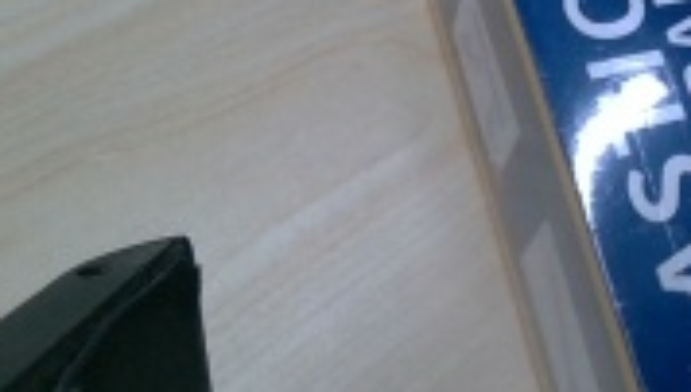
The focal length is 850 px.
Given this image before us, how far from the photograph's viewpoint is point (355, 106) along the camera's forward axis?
191 mm

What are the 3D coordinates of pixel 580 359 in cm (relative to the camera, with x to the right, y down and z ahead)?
(4.0, 2.8, 14.0)

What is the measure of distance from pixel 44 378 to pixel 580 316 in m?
0.089

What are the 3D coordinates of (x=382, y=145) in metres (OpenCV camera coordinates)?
(0.009, -0.011, 0.188)

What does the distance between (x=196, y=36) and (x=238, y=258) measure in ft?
0.173

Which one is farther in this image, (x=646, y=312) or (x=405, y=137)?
(x=405, y=137)

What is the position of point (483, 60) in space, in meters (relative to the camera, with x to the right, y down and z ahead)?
(0.028, -0.027, 0.167)

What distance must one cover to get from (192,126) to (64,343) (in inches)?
4.61

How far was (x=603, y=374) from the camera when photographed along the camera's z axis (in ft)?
0.423

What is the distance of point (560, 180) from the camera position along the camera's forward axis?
132 mm

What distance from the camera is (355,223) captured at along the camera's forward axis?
0.181 metres

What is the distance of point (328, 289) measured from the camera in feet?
0.574

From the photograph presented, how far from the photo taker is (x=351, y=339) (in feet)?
0.561

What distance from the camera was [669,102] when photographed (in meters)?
0.131

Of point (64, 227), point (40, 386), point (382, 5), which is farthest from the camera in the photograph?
point (382, 5)

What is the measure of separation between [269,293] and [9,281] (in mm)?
48

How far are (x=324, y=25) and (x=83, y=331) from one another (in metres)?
0.134

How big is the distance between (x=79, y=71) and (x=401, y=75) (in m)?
0.068

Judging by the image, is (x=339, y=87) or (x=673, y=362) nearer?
(x=673, y=362)

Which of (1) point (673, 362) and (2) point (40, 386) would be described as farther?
(1) point (673, 362)

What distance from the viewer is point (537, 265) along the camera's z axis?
15.7 cm

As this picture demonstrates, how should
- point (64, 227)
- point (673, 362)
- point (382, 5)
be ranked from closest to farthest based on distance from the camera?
point (673, 362)
point (64, 227)
point (382, 5)

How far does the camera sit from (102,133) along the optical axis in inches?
7.35
